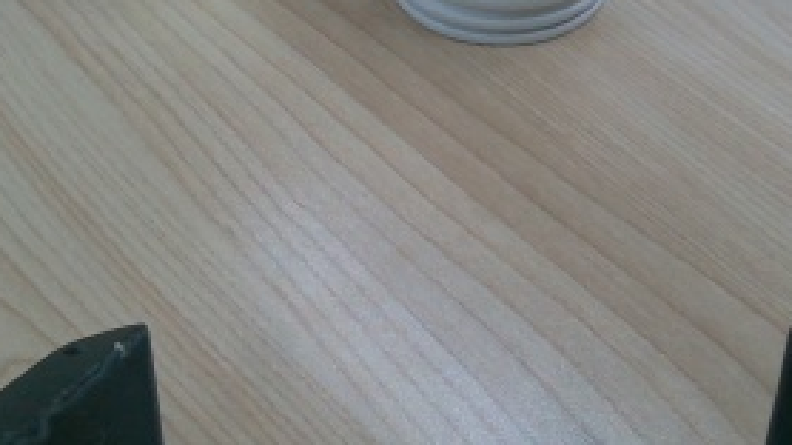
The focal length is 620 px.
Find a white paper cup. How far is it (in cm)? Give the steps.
Pixel: (485, 4)
Edge pixels: (403, 5), (599, 5)
Span in the image = 599 − 403 = 196 px
True span ≈ 6.1 cm
Distance from the camera = focal length × true span / span in the image = 620 × 6.1 / 196 = 19.3 cm
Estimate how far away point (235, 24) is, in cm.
19.8
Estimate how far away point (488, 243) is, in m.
0.15
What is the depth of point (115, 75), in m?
0.19
